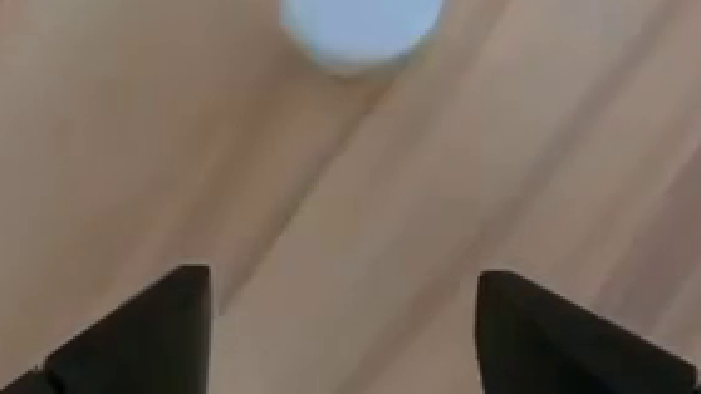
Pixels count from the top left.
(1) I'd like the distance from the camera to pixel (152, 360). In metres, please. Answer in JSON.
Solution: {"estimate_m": 0.077}
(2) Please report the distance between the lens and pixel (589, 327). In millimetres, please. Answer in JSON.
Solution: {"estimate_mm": 90}
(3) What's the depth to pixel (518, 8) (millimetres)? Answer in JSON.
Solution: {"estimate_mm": 190}
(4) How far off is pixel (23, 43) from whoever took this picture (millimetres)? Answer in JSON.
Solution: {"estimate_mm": 184}
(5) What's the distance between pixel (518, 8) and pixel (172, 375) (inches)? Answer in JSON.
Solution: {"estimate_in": 5.4}
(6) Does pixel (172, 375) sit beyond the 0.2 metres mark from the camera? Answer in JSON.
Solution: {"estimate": false}
